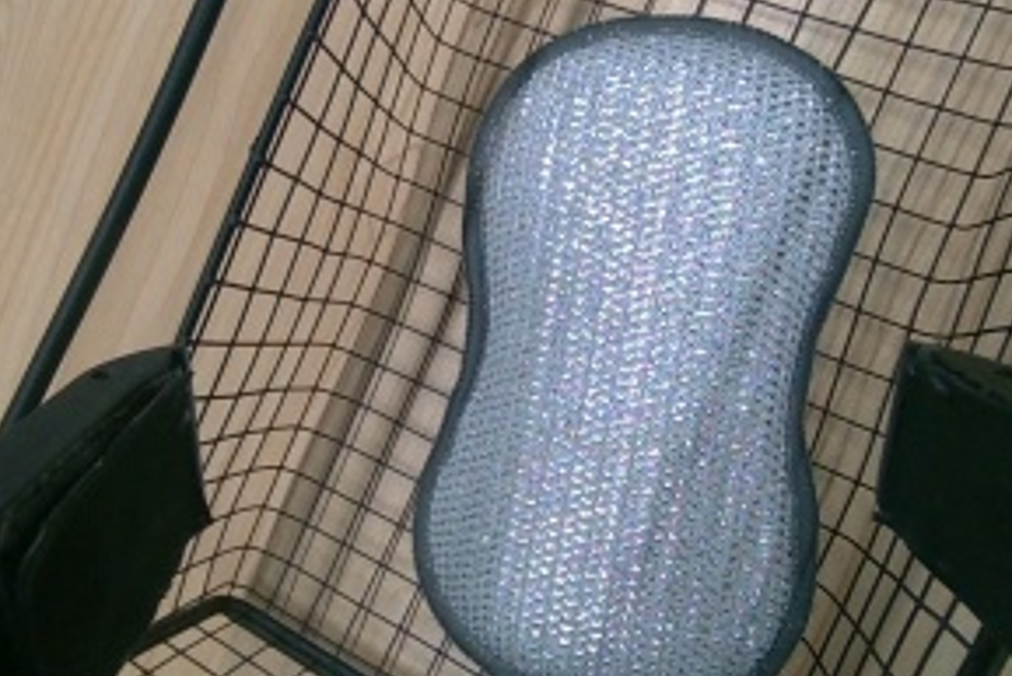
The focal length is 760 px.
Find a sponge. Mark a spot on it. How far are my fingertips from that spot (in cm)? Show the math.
Where the fingertips would meet: pixel (520, 383), depth ~ 11.4 cm
Sponge: pixel (649, 387), depth ~ 18.7 cm
Forward = object depth - fingertip depth = 18.7 - 11.4 = 7.3 cm
Right of the fingertips ~ 3.8 cm
Down from the fingertips ~ 0.6 cm
Total distance = sqrt(forward**2 + right**2 + down**2) = sqrt(7.3**2 + 3.8**2 + 0.6**2) = 8.3 cm
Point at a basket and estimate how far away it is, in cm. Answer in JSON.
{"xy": [288, 264], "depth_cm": 23.9}
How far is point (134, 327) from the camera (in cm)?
25.9
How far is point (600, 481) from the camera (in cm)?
18.9
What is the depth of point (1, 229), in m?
0.277
